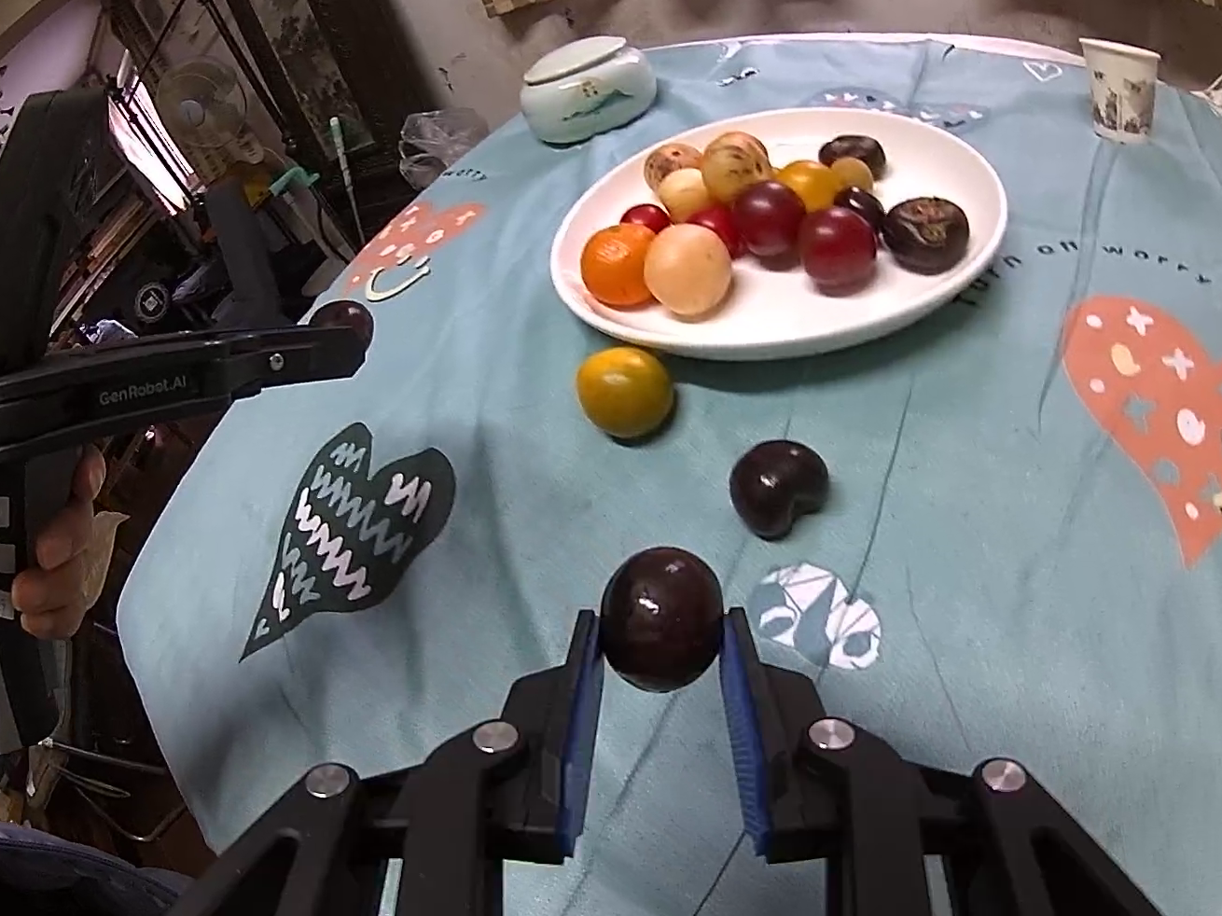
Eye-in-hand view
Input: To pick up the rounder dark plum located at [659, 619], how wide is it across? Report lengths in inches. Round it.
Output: 1 inch
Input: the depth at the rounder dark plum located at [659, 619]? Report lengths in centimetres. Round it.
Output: 11 centimetres
